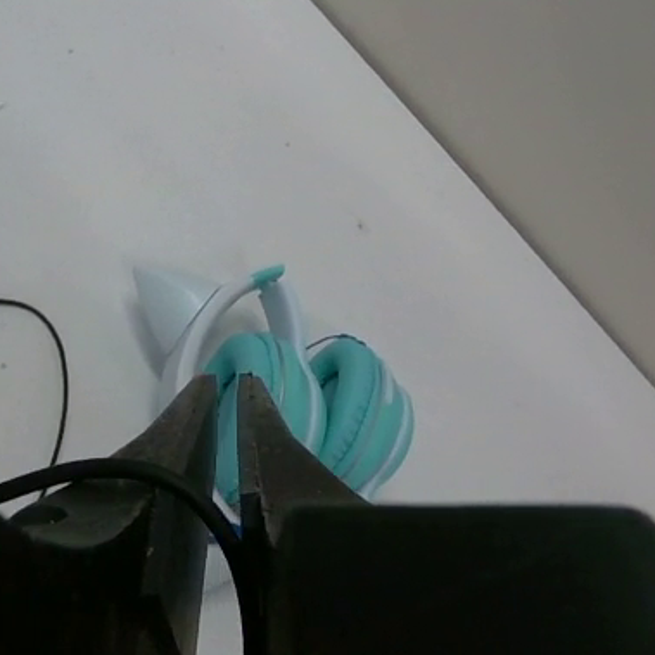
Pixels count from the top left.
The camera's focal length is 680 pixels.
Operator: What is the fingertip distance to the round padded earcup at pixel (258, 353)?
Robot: It's 18.9 centimeters.
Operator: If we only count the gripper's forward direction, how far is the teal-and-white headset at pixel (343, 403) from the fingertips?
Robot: Something like 10.5 centimeters.
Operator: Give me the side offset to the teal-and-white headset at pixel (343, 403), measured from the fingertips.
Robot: I'd say 5.2 centimeters to the right.
